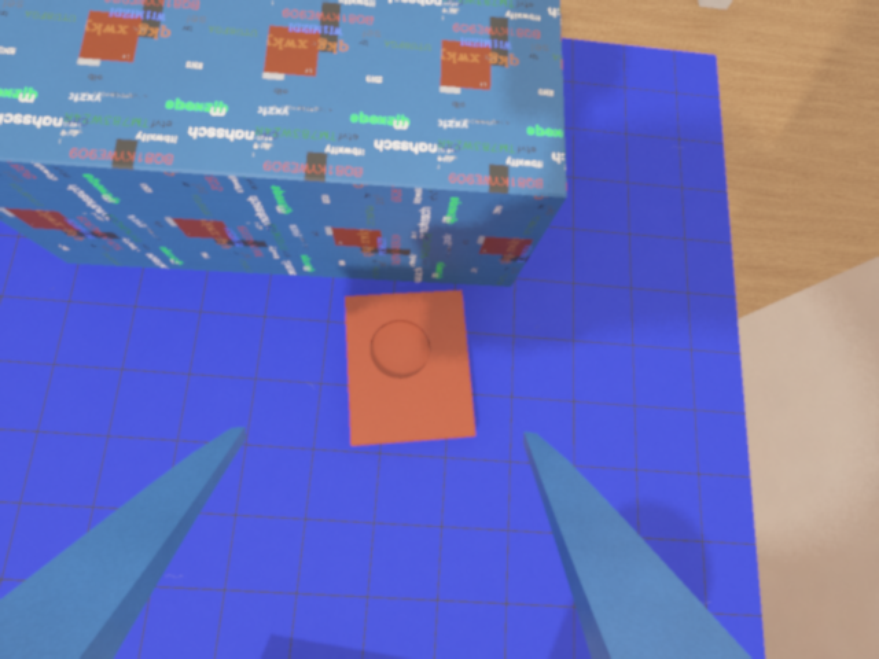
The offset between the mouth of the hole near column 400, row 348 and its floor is 4 millimetres.
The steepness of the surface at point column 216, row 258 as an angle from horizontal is 90°.
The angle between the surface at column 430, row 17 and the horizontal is 0°.
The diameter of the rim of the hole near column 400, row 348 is 28 millimetres.
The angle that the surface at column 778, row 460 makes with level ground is 90°.
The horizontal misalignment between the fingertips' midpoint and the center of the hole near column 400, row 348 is 45 millimetres.
